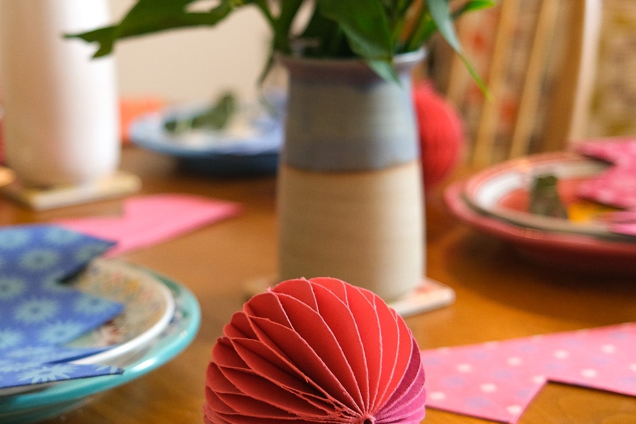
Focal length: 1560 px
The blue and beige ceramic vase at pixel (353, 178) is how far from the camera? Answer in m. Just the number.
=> 1.13
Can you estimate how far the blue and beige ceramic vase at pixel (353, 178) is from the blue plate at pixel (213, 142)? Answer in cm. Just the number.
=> 52
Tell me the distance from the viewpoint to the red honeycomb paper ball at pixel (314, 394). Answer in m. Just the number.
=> 0.90
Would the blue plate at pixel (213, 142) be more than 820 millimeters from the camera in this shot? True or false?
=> True.
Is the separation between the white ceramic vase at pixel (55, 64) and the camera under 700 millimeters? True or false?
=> False.
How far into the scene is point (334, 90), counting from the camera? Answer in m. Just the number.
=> 1.13
